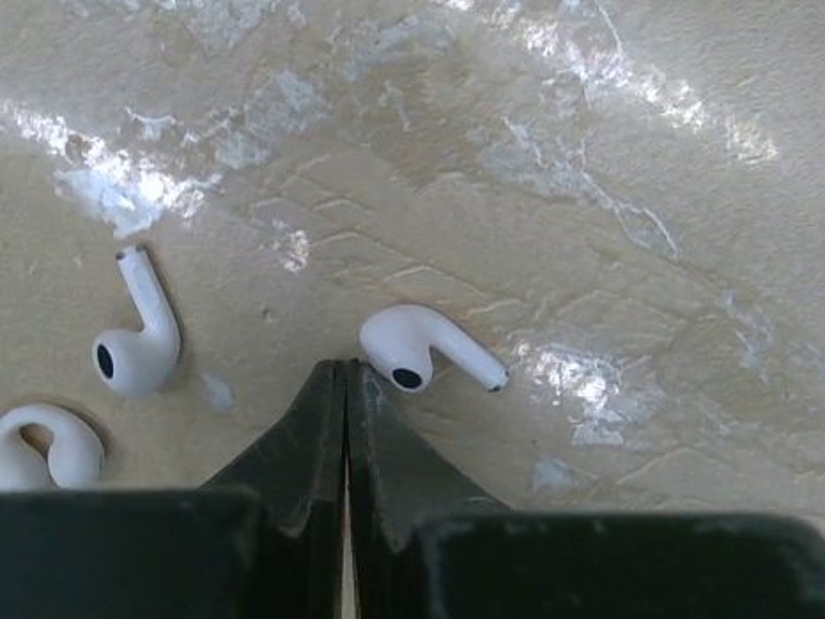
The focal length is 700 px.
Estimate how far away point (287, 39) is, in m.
0.134
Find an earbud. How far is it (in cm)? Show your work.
Pixel: (400, 335)
Opposite edges: (404, 391), (457, 326)
Size in pixels = √((457 - 404)² + (391 - 326)²) = 84 px
Physical size ≈ 1.8 cm
Depth = focal length · physical size / size in pixels = 700 · 1.8 / 84 = 15.0 cm
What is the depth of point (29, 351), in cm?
15.7
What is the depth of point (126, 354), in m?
0.139
